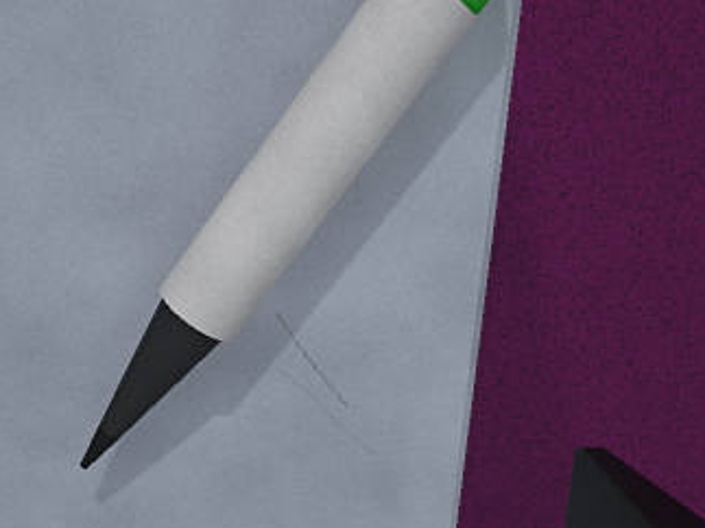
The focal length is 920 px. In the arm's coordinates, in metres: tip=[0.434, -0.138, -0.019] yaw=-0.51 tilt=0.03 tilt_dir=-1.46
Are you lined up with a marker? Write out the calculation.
Marker: pixel (317, 149)
Going straight down, the gripper lands at: (252, 300)
Error right in the picture ~ 0.010 m
Error up in the picture ~ 0.035 m
Picture right, in the arm's axes = (cos(yaw), sin(yaw)) = (cos(-0.51), sin(-0.51)) = (0.873, -0.488)
Picture up, in the arm's axes = (-sin(yaw), cos(yaw)) = (0.488, 0.873)
Move = error right * picture right + error up * picture up = 0.010 * (0.873, -0.488) + 0.035 * (0.488, 0.873) = (0.026, 0.026) m
Goal = tip + move = (0.434, -0.138) + (0.026, 0.026) = (0.460, -0.112) m
Distance to move = sqrt(0.026**2 + 0.026**2) = 0.037 m
Lined up (within 0.02 m)? 0.037 >= 0.02, so no
